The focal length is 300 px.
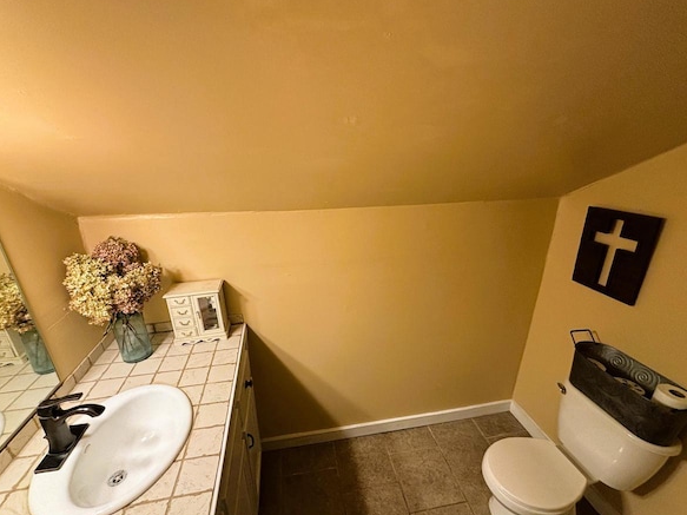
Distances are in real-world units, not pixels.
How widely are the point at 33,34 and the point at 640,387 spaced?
2054mm

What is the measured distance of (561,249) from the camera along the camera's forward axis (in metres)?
1.62

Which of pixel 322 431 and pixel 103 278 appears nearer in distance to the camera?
pixel 103 278

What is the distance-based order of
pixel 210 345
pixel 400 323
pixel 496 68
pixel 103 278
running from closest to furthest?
pixel 496 68, pixel 103 278, pixel 210 345, pixel 400 323

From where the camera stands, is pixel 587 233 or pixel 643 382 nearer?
pixel 643 382

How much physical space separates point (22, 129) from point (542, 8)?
122 cm

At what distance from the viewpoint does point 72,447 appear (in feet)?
2.76

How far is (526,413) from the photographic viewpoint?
193 cm

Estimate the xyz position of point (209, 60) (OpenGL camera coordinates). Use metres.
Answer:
(-0.28, 0.41, -0.64)

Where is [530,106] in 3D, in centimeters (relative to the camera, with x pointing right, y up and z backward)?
(54, 43, -89)

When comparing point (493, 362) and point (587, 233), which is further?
point (493, 362)

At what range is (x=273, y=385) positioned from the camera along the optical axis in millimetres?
1671

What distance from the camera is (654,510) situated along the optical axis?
123 cm

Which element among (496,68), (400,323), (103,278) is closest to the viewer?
(496,68)

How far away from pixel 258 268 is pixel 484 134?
108 cm

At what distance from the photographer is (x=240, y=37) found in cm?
61

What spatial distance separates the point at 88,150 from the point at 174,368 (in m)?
0.82

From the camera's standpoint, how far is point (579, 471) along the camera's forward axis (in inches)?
50.3

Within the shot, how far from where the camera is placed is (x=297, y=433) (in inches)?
70.7

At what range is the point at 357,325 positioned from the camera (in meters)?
1.65

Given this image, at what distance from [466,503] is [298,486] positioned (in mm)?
877

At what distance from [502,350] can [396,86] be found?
5.70 feet

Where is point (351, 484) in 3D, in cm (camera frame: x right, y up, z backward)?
(4, -124, -159)
